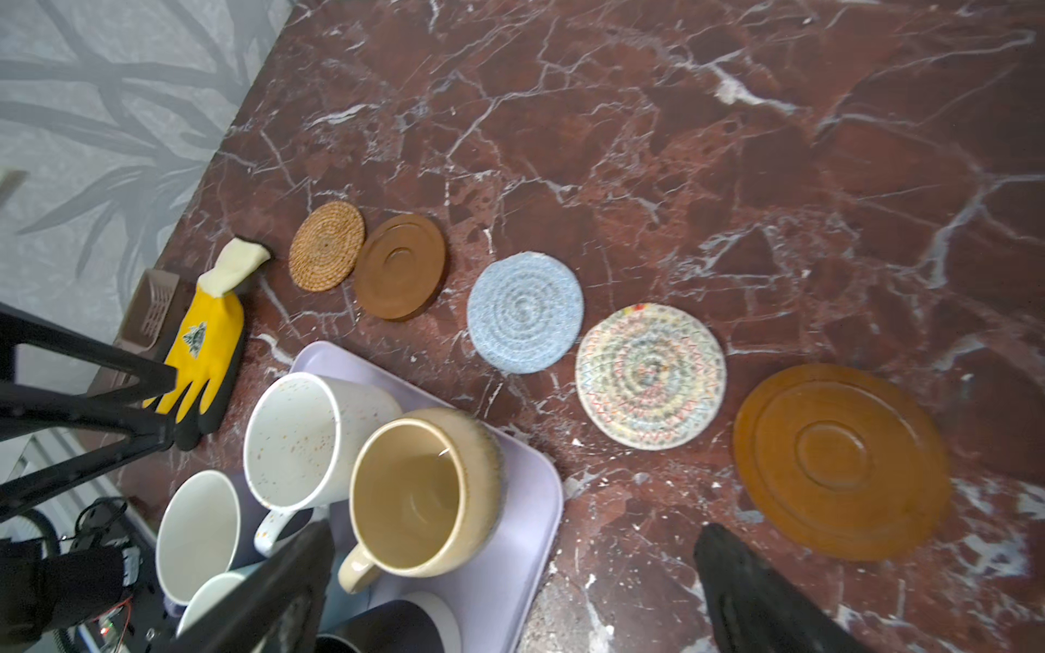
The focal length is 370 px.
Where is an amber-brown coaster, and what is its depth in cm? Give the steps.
Pixel: (840, 454)
Endpoints: (808, 546), (875, 377)
Span in the image = sqrt((875 - 808)**2 + (546 - 377)**2) = 182 px
Actual span ~ 10.8 cm
Depth = focal length * actual span / span in the image = 370 * 10.8 / 182 = 22.0 cm
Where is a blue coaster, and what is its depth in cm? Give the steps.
Pixel: (524, 300)
Endpoints: (525, 252), (525, 373)
Span in the image = 373 - 252 = 121 px
Actual span ~ 10.4 cm
Depth = focal length * actual span / span in the image = 370 * 10.4 / 121 = 31.8 cm
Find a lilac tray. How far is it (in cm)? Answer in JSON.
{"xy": [487, 592], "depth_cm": 28.4}
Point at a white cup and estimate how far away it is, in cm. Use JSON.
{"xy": [317, 416], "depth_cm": 32.7}
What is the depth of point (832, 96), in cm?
29.3
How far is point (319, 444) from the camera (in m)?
0.33
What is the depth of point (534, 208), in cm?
35.8
